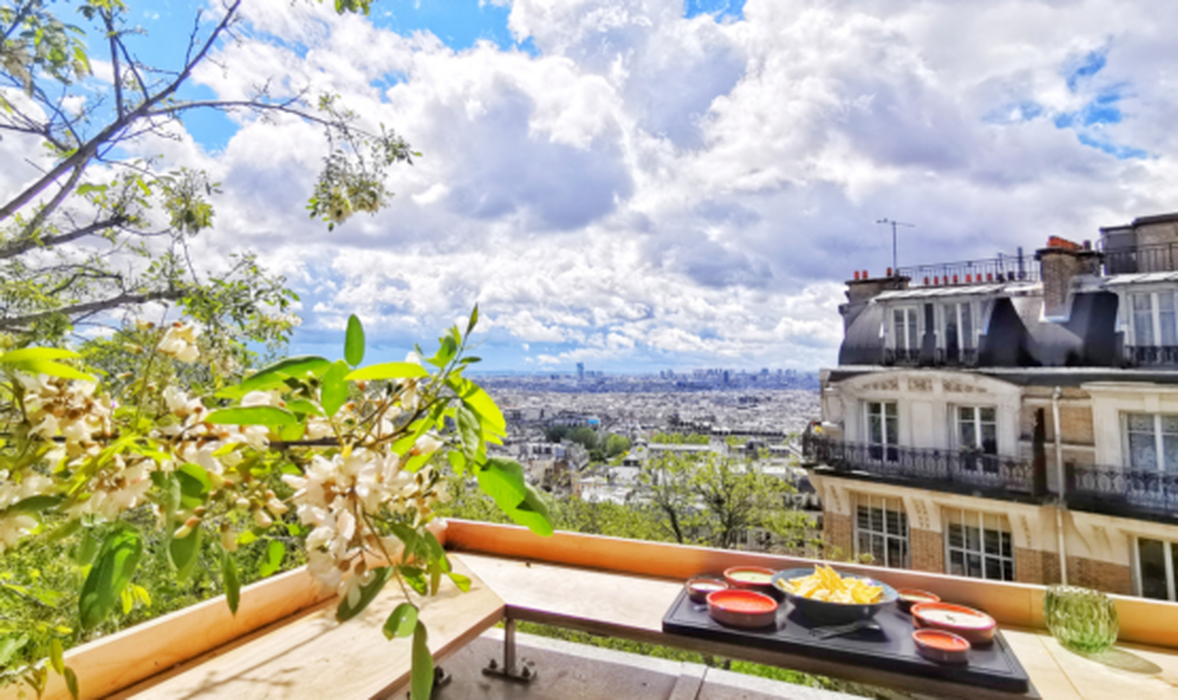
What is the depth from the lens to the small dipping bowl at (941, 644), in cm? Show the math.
Edges: (912, 634), (970, 649)
Physical size parallel to the image plane ≈ 11.3 cm
Apparent size = sqrt((970 - 912)^2 + (649 - 634)^2) = 60 px
Focal length ≈ 560 px
Depth = focal length * physical size / apparent size = 560 * 11.3 / 60 = 105.5 cm
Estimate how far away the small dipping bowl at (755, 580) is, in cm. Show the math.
Edges: (723, 577), (780, 592)
Physical size parallel to the image plane ≈ 15.4 cm
Apparent size = sqrt((780 - 723)^2 + (592 - 577)^2) = 59 px
Depth = focal length * physical size / apparent size = 560 * 15.4 / 59 = 146.2 cm
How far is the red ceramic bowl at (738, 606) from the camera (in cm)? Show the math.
Edges: (706, 600), (778, 609)
Physical size parallel to the image plane ≈ 16.0 cm
Apparent size = sqrt((778 - 706)^2 + (609 - 600)^2) = 73 px
Depth = focal length * physical size / apparent size = 560 * 16.0 / 73 = 122.7 cm
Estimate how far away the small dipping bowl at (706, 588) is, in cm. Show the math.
Edges: (685, 586), (728, 586)
Physical size parallel to the image plane ≈ 10.7 cm
Apparent size = 728 - 685 = 43 px
Depth = focal length * physical size / apparent size = 560 * 10.7 / 43 = 139.3 cm
